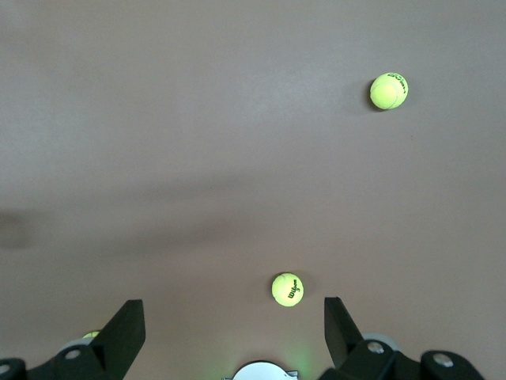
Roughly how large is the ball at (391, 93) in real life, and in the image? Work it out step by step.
Real size ≈ 6.5 cm
Endpoints: (376, 78), (401, 103)
Size in pixels = √((401 - 376)² + (103 - 78)²) = 35 px
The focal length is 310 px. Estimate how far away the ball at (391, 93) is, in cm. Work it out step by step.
Distance = focal length × real size / size in pixels = 310 × 6.5 / 35 = 57.6 cm
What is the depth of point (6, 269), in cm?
68.0
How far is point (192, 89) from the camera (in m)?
0.607
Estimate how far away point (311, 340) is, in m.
0.731
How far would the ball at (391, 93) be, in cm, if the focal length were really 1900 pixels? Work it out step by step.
Distance = focal length × real size / size in pixels = 1900 × 6.5 / 35 = 352.9 cm
